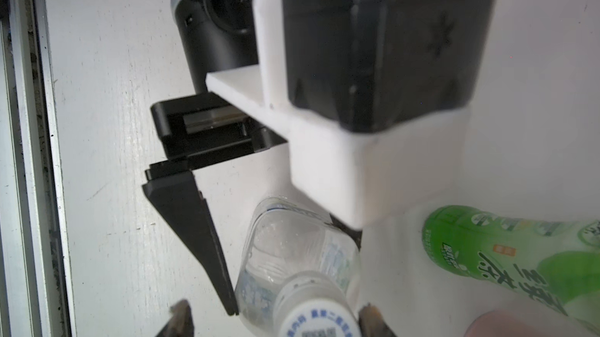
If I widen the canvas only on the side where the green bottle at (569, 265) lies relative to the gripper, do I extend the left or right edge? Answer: right
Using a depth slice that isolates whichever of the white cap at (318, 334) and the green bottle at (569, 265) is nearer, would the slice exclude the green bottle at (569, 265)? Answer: yes
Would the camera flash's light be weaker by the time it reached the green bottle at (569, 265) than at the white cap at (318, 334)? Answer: yes
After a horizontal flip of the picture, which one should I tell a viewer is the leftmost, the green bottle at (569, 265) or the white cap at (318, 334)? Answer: the green bottle
